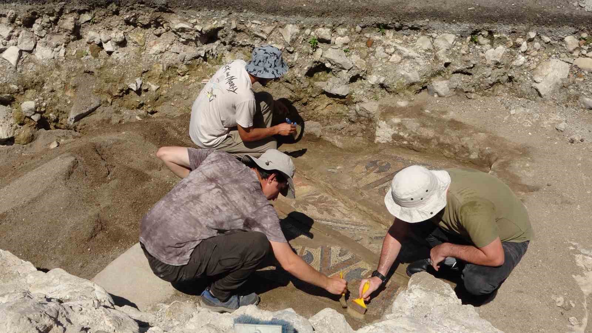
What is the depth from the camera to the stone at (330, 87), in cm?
500.8
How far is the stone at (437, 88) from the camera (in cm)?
481.2
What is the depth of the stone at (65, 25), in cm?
509.0
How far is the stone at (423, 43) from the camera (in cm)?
482.0
